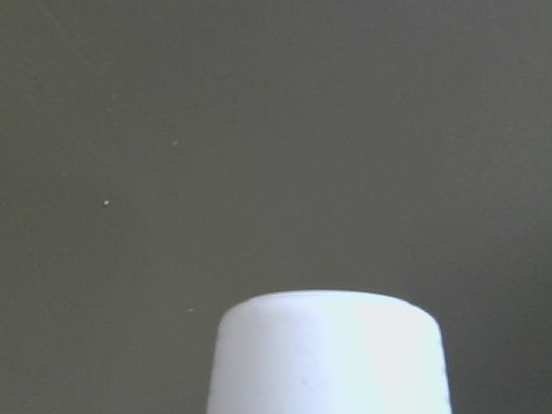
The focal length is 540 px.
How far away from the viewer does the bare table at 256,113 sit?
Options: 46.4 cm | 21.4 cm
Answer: 21.4 cm
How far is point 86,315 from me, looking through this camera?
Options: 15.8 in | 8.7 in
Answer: 8.7 in
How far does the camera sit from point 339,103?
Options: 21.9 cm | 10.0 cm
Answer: 21.9 cm
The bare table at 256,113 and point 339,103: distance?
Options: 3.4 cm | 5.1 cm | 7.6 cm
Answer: 3.4 cm
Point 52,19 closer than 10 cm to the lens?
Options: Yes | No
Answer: No
